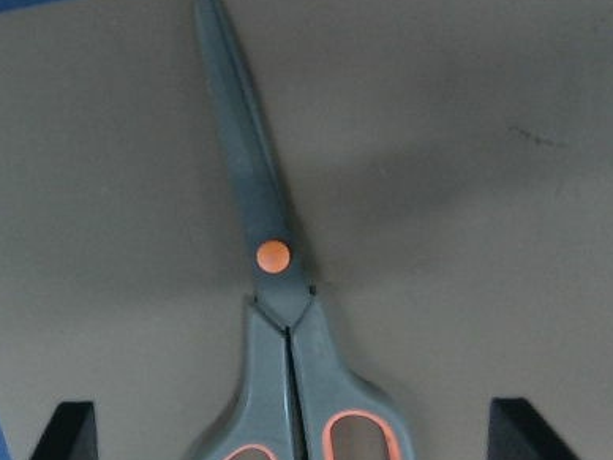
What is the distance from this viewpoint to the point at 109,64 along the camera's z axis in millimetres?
214

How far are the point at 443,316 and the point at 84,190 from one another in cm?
12.2

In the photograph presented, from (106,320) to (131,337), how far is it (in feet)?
0.034

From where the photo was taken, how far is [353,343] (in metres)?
0.243

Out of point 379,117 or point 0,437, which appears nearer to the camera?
point 379,117

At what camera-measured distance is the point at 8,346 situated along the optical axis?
239mm

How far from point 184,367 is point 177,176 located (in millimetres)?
66

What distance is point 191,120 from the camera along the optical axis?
0.722ft

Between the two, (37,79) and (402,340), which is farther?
(402,340)

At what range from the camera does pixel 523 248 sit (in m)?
0.236

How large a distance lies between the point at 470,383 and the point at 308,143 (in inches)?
3.81

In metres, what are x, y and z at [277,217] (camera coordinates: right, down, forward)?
(-0.009, -0.004, 0.223)

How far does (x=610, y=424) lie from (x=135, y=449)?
0.160 m

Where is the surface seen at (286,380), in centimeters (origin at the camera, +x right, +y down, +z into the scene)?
(-0.6, 4.8, 23.3)

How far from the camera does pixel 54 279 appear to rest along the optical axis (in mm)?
233

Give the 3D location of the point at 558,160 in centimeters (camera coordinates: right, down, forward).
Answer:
(7.6, -2.1, 22.9)

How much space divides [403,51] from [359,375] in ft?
0.346

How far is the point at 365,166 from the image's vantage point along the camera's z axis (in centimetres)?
22.7

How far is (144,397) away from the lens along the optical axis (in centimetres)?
24.6

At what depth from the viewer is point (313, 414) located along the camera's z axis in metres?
0.235
